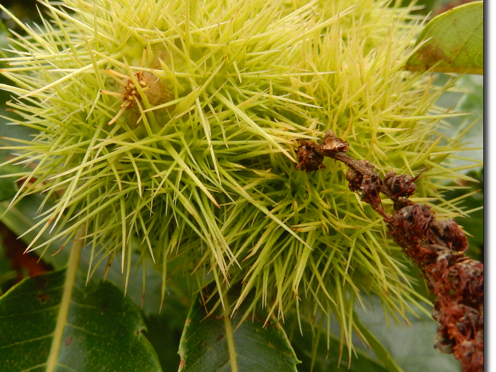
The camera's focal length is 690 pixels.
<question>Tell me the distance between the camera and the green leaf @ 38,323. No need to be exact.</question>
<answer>About 161 millimeters</answer>
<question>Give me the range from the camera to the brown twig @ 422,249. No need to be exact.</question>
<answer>About 120 millimeters</answer>
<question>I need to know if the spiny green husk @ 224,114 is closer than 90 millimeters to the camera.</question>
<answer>No</answer>
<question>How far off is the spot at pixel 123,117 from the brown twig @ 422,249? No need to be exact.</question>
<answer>About 59 millimeters</answer>
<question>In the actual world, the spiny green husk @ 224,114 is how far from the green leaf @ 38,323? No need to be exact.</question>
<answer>About 74 millimeters</answer>
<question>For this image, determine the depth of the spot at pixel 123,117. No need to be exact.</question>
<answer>About 129 millimeters</answer>
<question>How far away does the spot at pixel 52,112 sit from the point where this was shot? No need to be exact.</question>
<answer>About 136 millimeters</answer>
